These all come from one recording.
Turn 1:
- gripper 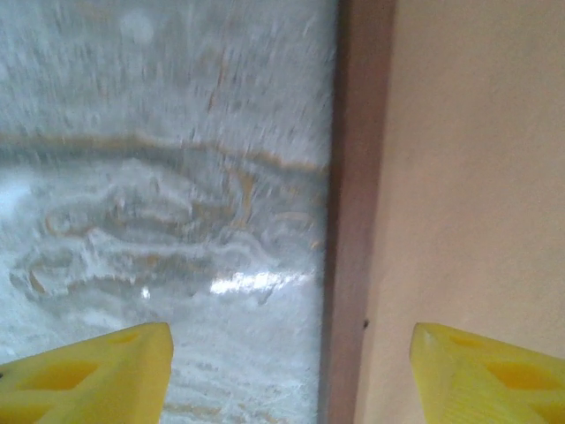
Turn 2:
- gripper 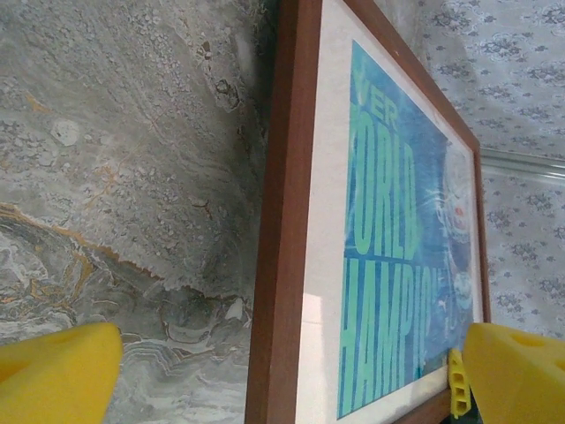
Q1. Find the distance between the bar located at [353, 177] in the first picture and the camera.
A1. The bar located at [353, 177] in the first picture sits about 13.3 centimeters away.

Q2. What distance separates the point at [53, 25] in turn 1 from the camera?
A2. Approximately 10.7 centimeters.

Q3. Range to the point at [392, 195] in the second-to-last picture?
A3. That's 14.6 centimeters.

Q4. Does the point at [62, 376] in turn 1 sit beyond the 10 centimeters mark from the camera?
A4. No.

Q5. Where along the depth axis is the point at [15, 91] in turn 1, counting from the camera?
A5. Its depth is about 11.2 centimeters.

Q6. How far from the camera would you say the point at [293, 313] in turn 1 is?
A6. It's roughly 16.1 centimeters from the lens.

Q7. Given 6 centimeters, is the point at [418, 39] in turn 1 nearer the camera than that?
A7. No.

